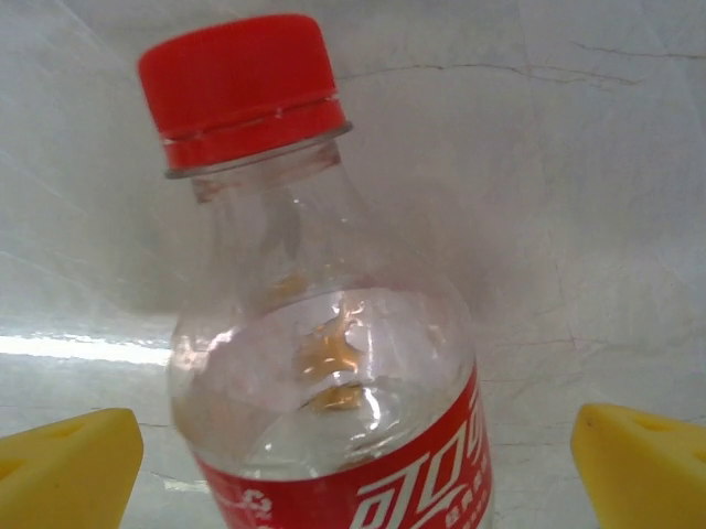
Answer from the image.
1. What is the full left/right, up/down, forward/back move of the jaws toward the red-capped bottle?
0.5 cm left, 1.2 cm up and 0.7 cm back.
